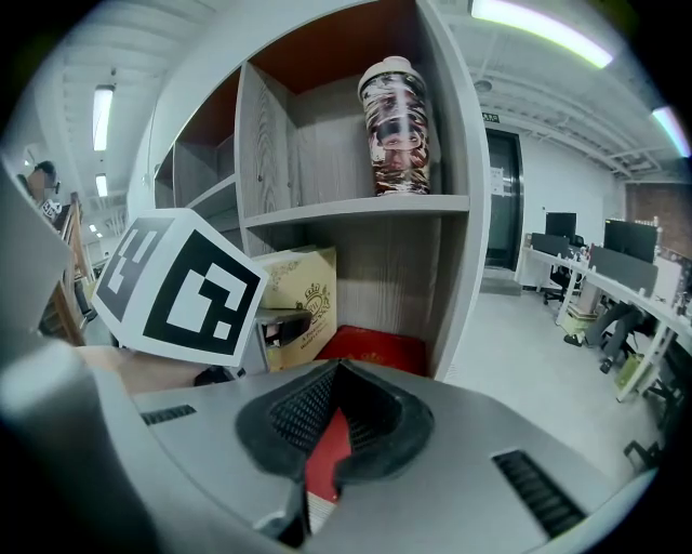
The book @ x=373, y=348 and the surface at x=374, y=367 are 0.18 metres apart.
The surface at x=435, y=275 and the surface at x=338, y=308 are 0.20 metres apart.
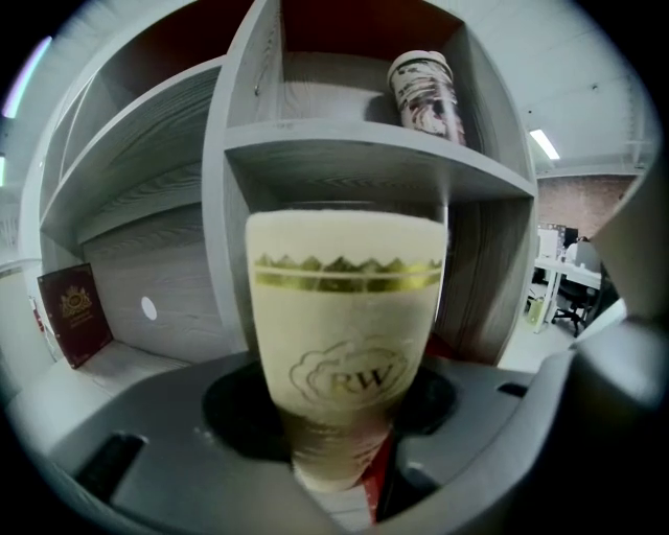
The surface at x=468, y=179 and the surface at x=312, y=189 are 0.13 metres apart.
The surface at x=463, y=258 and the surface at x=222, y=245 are 0.26 metres apart.
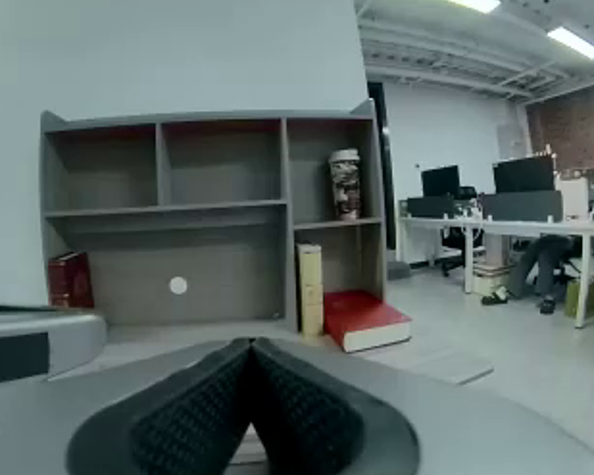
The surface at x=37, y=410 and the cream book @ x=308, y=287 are 0.65 metres apart.
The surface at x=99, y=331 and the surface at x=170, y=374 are 0.06 metres apart.
